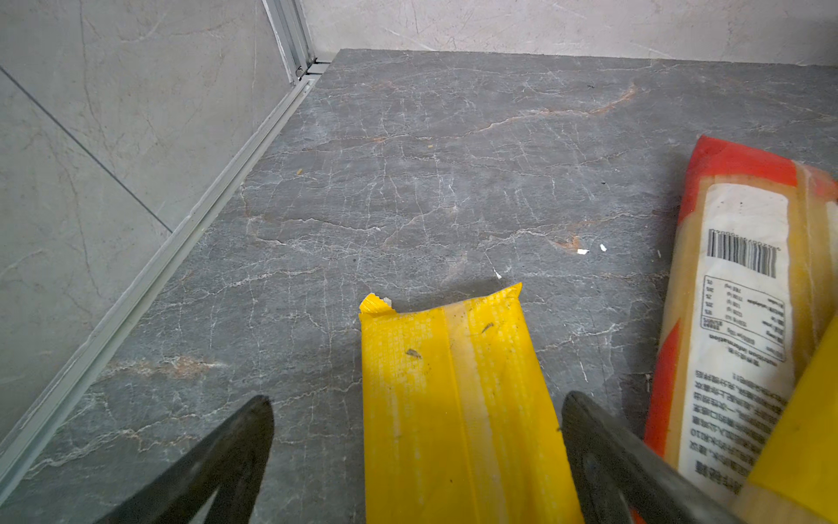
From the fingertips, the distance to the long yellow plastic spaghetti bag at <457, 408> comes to 31 millimetres.
